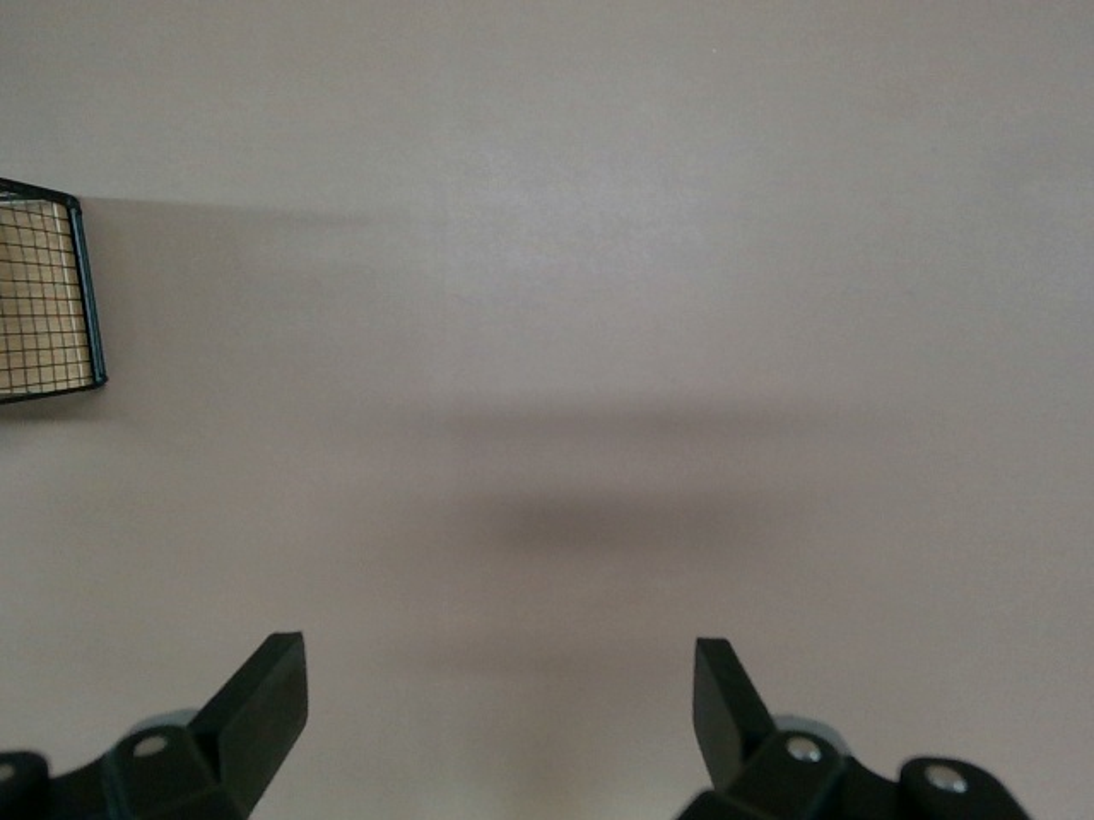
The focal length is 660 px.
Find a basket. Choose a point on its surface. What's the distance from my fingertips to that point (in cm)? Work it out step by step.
Where the fingertips would meet: at (507, 653), depth ≈ 16.4 cm
Basket: at (41, 291), depth ≈ 50.7 cm
Forward = object depth - fingertip depth = 50.7 - 16.4 = 34.3 cm
Right of the fingertips ≈ -38.3 cm
Down from the fingertips ≈ -15.4 cm
Distance = √(forward² + right² + down²) = √(34.3² + (-38.3)² + (-15.4)²) = 53.7 cm
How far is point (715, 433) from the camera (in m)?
0.545
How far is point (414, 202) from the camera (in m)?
0.526
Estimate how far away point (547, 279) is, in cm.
53.1
